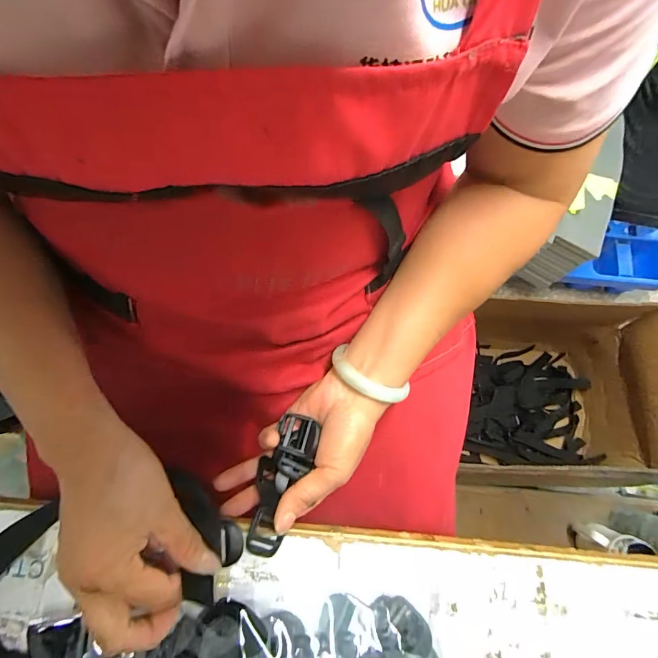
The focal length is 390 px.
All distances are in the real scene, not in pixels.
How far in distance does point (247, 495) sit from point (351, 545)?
0.095 meters

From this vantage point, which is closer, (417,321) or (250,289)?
(250,289)

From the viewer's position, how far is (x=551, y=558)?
0.301 m

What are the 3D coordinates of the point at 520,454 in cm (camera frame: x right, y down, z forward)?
(46.5, 30.5, 94.0)

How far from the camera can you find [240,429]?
40.4 cm

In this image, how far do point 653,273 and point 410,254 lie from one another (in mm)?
1042

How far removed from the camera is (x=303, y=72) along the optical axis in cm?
14.9

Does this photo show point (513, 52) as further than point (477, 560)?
No

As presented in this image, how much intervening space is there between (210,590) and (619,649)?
0.986 feet

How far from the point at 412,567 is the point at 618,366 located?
83.3 cm

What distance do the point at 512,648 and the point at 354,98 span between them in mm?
372

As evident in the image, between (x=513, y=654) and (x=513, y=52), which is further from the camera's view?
(x=513, y=654)

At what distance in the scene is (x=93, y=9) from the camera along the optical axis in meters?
0.140

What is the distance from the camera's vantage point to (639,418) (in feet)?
2.638

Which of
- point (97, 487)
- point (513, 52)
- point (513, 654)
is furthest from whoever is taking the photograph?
point (513, 654)

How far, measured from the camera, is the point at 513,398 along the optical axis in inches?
38.82

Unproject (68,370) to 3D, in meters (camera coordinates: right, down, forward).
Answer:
(-0.182, 0.029, 0.270)

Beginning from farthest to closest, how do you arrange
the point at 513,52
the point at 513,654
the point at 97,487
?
the point at 513,654
the point at 97,487
the point at 513,52

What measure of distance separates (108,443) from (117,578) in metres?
0.078

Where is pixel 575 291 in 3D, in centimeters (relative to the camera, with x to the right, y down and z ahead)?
(72.6, -11.1, 114.2)

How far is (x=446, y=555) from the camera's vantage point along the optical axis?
29.9cm

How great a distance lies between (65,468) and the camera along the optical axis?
24.6cm

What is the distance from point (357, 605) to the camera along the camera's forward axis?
284 mm
